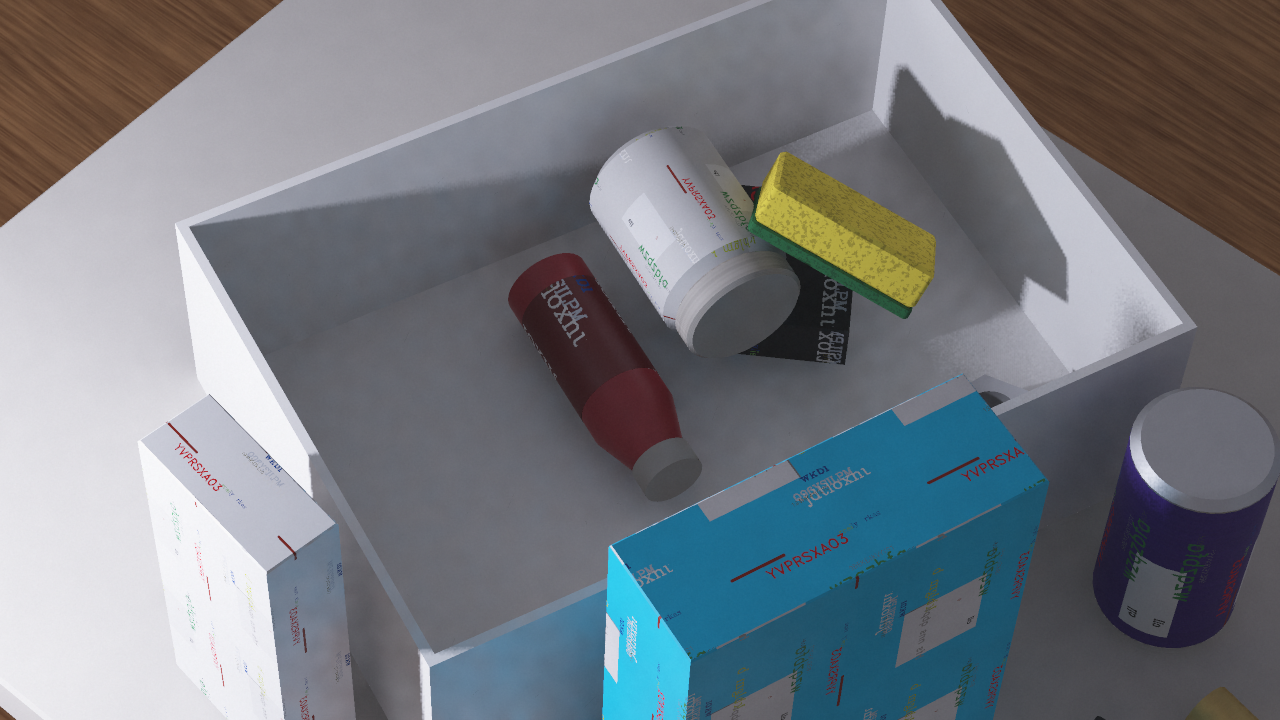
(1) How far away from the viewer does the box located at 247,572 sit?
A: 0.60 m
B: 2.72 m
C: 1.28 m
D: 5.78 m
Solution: C
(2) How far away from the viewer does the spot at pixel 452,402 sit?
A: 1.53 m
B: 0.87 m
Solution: A
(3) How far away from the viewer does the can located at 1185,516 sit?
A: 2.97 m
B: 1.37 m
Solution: B
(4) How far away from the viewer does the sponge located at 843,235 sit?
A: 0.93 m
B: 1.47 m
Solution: B
